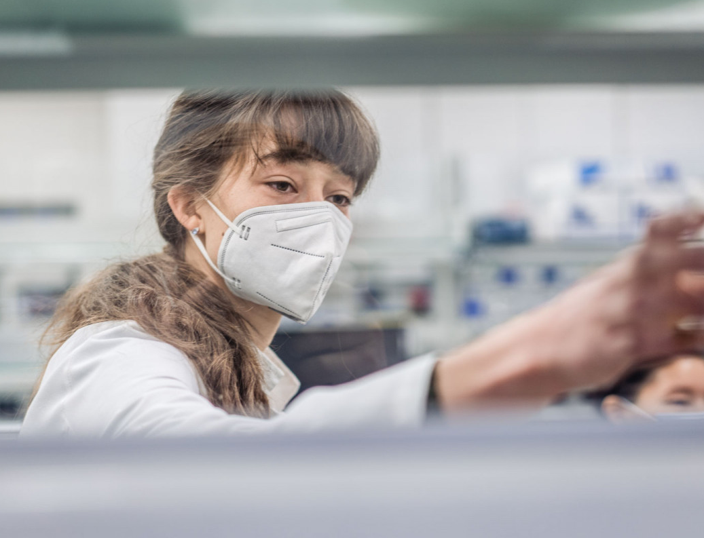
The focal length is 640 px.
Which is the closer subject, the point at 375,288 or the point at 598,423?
the point at 598,423

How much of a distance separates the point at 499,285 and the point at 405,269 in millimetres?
545

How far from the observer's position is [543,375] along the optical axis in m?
0.58

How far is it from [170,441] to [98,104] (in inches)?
99.7

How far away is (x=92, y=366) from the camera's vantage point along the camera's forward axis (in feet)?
2.69

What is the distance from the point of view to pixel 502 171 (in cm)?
404

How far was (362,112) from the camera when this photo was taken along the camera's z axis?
3.22ft

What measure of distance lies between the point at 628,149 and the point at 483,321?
7.80 ft

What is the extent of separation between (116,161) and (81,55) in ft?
9.47

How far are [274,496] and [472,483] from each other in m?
0.19

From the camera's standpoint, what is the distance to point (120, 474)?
24.1 inches

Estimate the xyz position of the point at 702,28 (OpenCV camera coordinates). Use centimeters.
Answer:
(39, -27, 72)

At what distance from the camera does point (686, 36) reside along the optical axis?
72cm

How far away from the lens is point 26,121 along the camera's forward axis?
3.28 meters

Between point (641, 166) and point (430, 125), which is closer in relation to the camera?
point (641, 166)

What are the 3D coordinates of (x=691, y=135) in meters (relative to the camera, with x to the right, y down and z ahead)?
(2.34, -0.92, 4.41)

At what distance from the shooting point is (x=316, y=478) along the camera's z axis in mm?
614

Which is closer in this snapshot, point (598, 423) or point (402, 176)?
point (598, 423)

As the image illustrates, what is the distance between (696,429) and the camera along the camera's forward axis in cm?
63

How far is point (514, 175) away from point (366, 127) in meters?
3.23

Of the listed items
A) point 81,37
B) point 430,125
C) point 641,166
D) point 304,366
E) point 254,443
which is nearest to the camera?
point 254,443

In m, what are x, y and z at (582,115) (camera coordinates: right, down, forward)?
(1.89, -1.26, 5.26)

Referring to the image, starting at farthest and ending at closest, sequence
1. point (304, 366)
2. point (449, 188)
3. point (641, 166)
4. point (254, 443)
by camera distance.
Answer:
point (449, 188)
point (641, 166)
point (304, 366)
point (254, 443)
